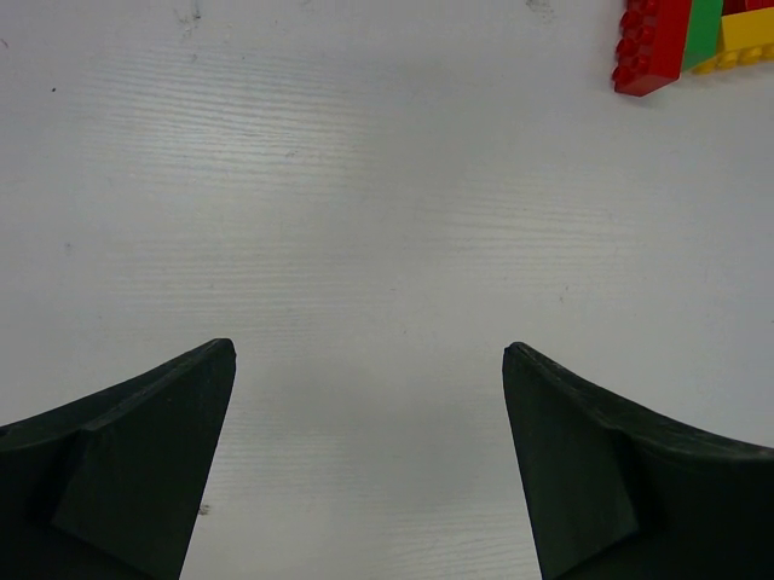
> Would the green brick located at [697, 51] be in the half of this photo touching the neighbouring image if the neighbour went on the left?
no
> Would it be wrong to say the red lego located at [654, 24] is in the right half of the picture?
no
> To extend this photo's scene beyond the red lego located at [654, 24], continuing away from the gripper, should I add canvas on the left or right edge?
right
